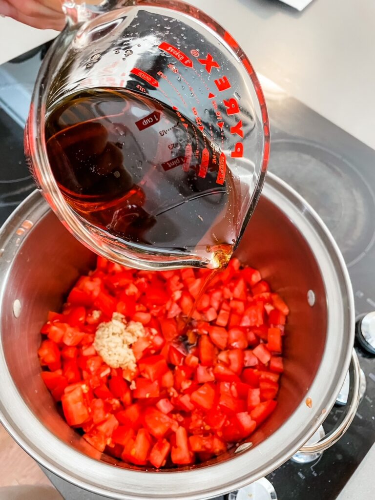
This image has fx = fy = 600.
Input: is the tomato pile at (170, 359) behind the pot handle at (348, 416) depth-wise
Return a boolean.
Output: True
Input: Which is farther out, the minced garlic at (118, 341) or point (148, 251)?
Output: minced garlic at (118, 341)
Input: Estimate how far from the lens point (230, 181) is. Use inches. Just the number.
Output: 15.7
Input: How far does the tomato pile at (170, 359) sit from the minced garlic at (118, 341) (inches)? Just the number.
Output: 1.8
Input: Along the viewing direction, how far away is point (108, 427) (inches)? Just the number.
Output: 17.3
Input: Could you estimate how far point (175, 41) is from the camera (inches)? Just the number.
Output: 15.0
